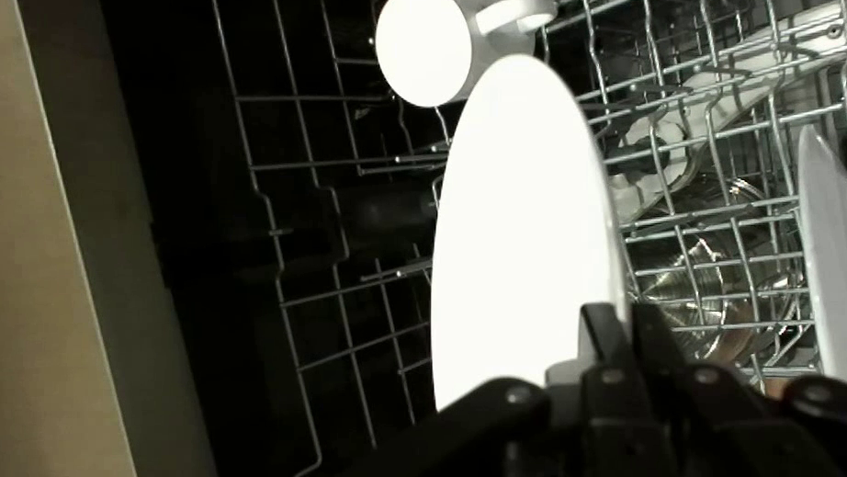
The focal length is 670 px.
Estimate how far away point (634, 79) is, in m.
0.50
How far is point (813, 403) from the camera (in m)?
0.12
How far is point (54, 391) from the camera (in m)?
0.46
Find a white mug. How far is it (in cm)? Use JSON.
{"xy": [452, 27], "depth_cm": 45.7}
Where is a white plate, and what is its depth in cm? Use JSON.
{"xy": [502, 319], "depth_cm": 27.5}
